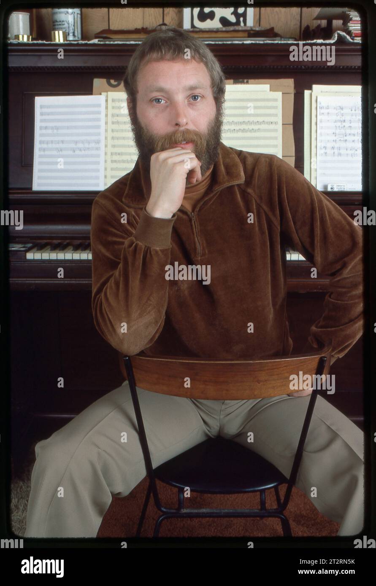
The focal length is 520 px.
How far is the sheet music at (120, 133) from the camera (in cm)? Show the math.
Edges: (109, 91), (111, 184)
Actual size ~ 36.0 cm
Apparent size = sqrt((111 - 109)**2 + (184 - 91)**2) = 93 px
Depth = focal length * actual size / apparent size = 520 * 36.0 / 93 = 201.3 cm
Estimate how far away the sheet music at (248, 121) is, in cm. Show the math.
Edges: (252, 84), (251, 152)
Actual size ~ 26.3 cm
Apparent size = sqrt((252 - 251)**2 + (152 - 84)**2) = 68 px
Depth = focal length * actual size / apparent size = 520 * 26.3 / 68 = 201.1 cm
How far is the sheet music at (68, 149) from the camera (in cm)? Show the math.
Edges: (68, 96), (68, 191)
Actual size ~ 37.5 cm
Apparent size = 191 - 96 = 95 px
Depth = focal length * actual size / apparent size = 520 * 37.5 / 95 = 205.3 cm
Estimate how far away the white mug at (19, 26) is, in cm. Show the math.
Edges: (14, 12), (14, 40)
Actual size ~ 11.5 cm
Apparent size = 40 - 12 = 28 px
Depth = focal length * actual size / apparent size = 520 * 11.5 / 28 = 213.6 cm
